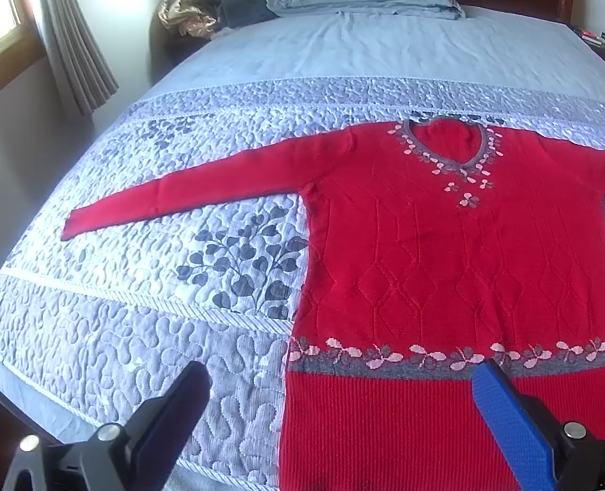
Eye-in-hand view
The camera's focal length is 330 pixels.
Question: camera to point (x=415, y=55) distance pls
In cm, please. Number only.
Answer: 78.0

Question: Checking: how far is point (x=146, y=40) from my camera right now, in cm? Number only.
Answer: 143.9

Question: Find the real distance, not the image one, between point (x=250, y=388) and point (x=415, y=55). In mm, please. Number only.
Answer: 915

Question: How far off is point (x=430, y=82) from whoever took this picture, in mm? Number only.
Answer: 667

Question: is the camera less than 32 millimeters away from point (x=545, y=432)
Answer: no

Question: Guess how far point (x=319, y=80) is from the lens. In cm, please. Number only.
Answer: 73.0

